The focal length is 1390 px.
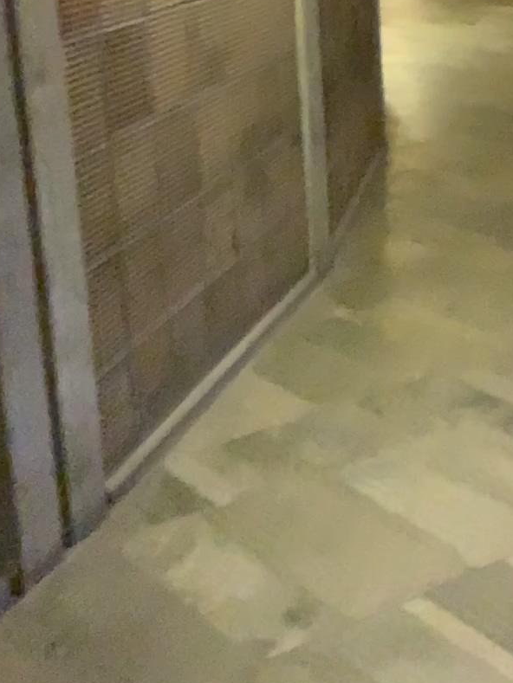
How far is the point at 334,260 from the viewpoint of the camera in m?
4.91

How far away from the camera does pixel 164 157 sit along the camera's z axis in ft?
11.4

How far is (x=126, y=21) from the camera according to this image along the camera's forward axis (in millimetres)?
3202

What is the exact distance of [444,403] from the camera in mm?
3682

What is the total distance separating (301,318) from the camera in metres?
4.41

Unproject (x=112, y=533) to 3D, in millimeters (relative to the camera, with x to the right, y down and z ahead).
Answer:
(-307, 410, 3115)

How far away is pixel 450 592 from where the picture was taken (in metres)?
2.77

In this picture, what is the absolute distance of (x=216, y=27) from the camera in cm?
380

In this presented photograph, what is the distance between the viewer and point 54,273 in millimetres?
2992

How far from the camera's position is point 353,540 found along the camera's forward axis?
301 centimetres

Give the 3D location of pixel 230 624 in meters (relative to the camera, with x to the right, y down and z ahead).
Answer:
(-0.05, 0.53, 2.73)
